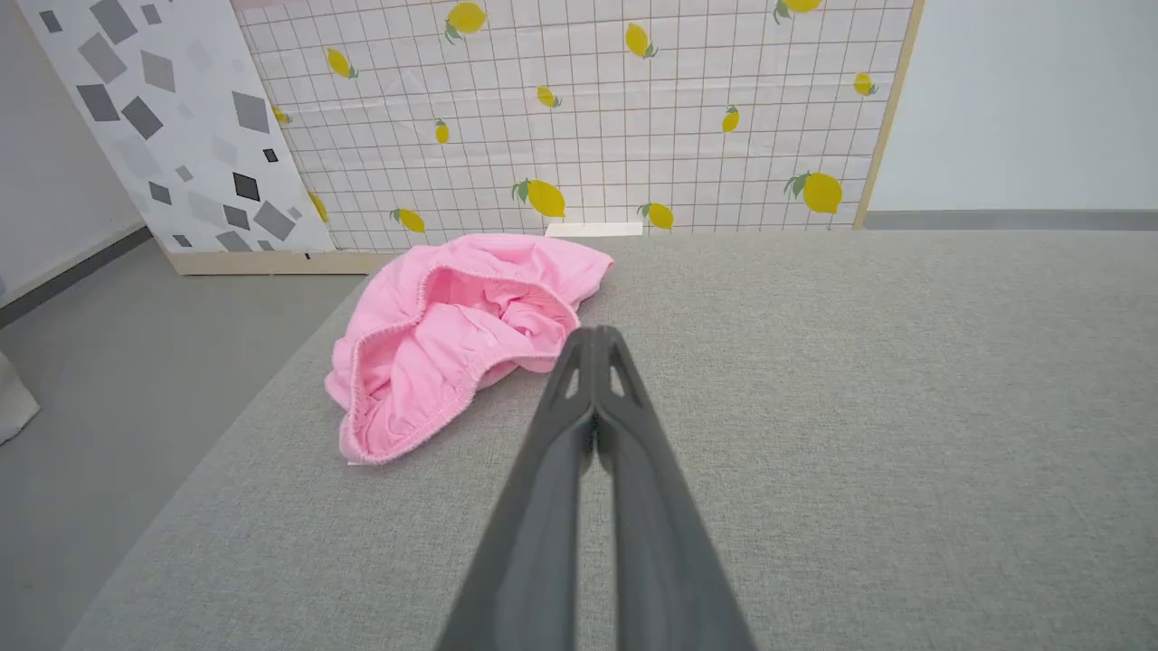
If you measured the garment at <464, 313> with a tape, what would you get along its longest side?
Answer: 21.5 cm
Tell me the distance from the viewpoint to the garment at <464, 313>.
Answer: 30.6 cm
